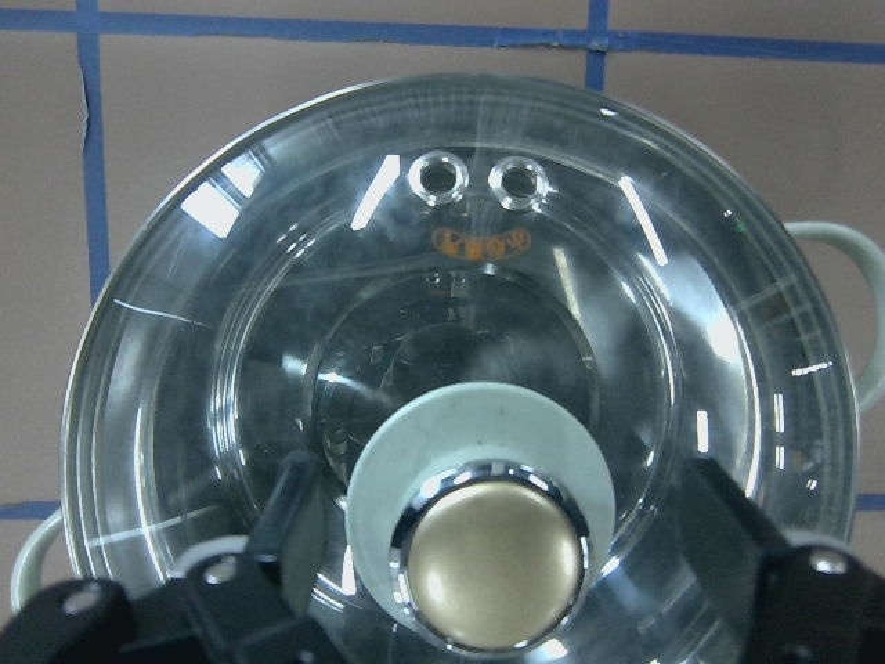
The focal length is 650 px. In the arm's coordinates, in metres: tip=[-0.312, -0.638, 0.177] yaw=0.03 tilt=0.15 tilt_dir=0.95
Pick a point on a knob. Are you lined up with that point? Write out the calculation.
Knob: pixel (499, 556)
Going straight down, the gripper lands at: (500, 486)
Gap right in the image ≈ -0.003 m
Gap up in the image ≈ -0.007 m
Image right, in the arm's axes = (cos(yaw), sin(yaw)) = (cos(0.03), sin(0.03)) = (1.000, 0.030)
Image up, in the arm's axes = (-sin(yaw), cos(yaw)) = (-0.030, 1.000)
Move = gap right · image right + gap up · image up = -0.003 · (1.000, 0.030) + (-0.007) · (-0.030, 1.000) = (-0.003, -0.007) m
Target = tip + move = (-0.312, -0.638) + (-0.003, -0.007) = (-0.315, -0.645) m
Distance to move = √((-0.003)² + (-0.007)²) = 0.008 m
Lined up (within 0.02 m)? 0.008 < 0.02, so yes
